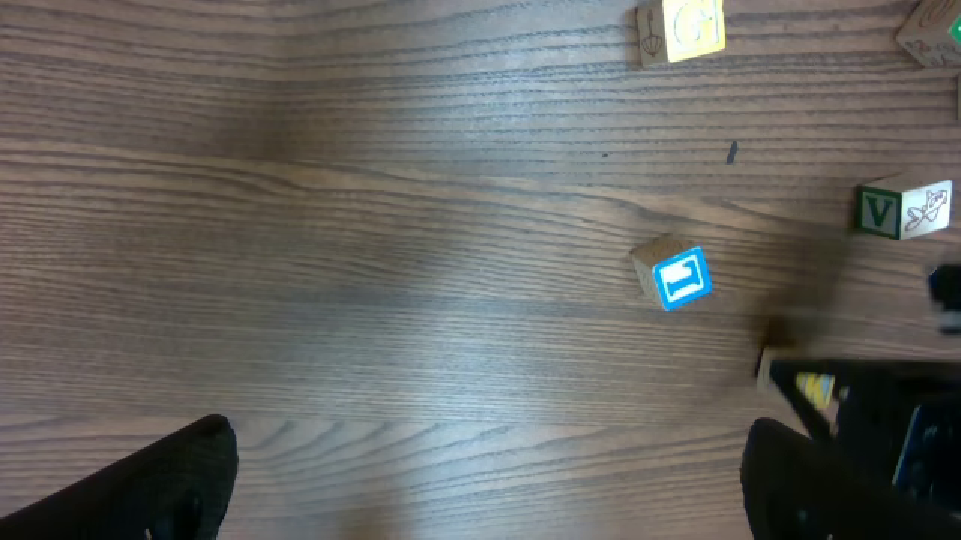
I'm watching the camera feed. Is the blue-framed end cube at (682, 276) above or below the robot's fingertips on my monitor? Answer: above
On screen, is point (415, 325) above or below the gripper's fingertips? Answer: above
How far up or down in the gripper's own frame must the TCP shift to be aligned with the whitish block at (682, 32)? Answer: up: 7.3 centimeters
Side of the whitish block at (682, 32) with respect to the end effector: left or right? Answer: right
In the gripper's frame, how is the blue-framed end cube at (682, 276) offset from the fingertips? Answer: right: 11.3 centimeters / down: 5.2 centimeters / forward: 17.6 centimeters
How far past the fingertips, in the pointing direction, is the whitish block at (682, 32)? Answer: approx. 19.0 centimeters
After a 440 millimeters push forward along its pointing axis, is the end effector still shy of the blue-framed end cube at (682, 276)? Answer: no
